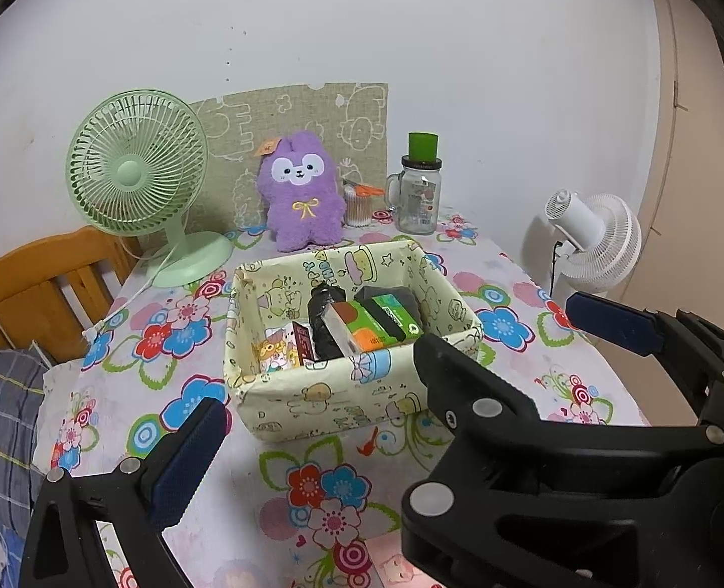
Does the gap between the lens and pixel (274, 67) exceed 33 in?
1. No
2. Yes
1.
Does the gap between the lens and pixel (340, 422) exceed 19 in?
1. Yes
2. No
2.
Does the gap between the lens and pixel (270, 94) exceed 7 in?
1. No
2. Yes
2.
